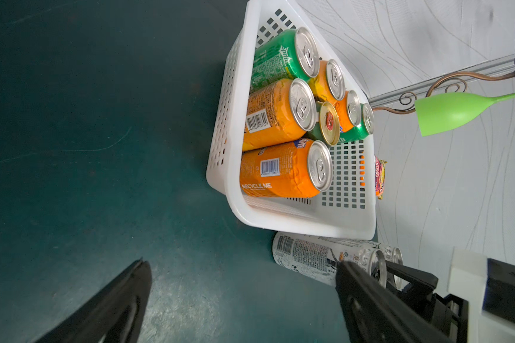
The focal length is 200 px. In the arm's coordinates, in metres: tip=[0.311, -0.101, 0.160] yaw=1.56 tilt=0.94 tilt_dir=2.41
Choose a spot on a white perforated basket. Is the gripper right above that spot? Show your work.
White perforated basket: pixel (336, 214)
Where the gripper would land: (147, 234)
Offset right in the image ≈ 0.335 m
Offset up in the image ≈ 0.005 m
Image right, in the arm's axes = (cos(yaw), sin(yaw)) = (cos(1.56), sin(1.56)) = (0.011, 1.000)
Image up, in the arm's axes = (-sin(yaw), cos(yaw)) = (-1.000, 0.011)
Move = offset right * image right + offset up * image up = 0.335 * (0.011, 1.000) + 0.005 * (-1.000, 0.011) = (-0.001, 0.335) m
Target = tip + move = (0.311, -0.101) + (-0.001, 0.335) = (0.310, 0.234) m
Length of the move = sqrt((-0.001)^2 + 0.335^2) = 0.335 m
Lined up (within 0.02 m)? 0.335 >= 0.02, so no
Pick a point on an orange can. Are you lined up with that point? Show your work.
Orange can: pixel (289, 170)
Where the gripper would land: (147, 234)
Offset right in the image ≈ 0.109 m
Offset up in the image ≈ 0.061 m
Image right, in the arm's axes = (cos(yaw), sin(yaw)) = (cos(1.56), sin(1.56)) = (0.011, 1.000)
Image up, in the arm's axes = (-sin(yaw), cos(yaw)) = (-1.000, 0.011)
Move = offset right * image right + offset up * image up = 0.109 * (0.011, 1.000) + 0.061 * (-1.000, 0.011) = (-0.060, 0.110) m
Target = tip + move = (0.311, -0.101) + (-0.060, 0.110) = (0.251, 0.009) m
Length of the move = sqrt((-0.060)^2 + 0.110^2) = 0.125 m
Lined up (within 0.02 m)? 0.125 >= 0.02, so no
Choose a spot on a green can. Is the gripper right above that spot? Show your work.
Green can: pixel (287, 57)
Where the gripper would land: (147, 234)
Offset right in the image ≈ 0.097 m
Offset up in the image ≈ 0.176 m
Image right, in the arm's axes = (cos(yaw), sin(yaw)) = (cos(1.56), sin(1.56)) = (0.011, 1.000)
Image up, in the arm's axes = (-sin(yaw), cos(yaw)) = (-1.000, 0.011)
Move = offset right * image right + offset up * image up = 0.097 * (0.011, 1.000) + 0.176 * (-1.000, 0.011) = (-0.175, 0.099) m
Target = tip + move = (0.311, -0.101) + (-0.175, 0.099) = (0.136, -0.002) m
Length of the move = sqrt((-0.175)^2 + 0.099^2) = 0.201 m
Lined up (within 0.02 m)? 0.201 >= 0.02, so no
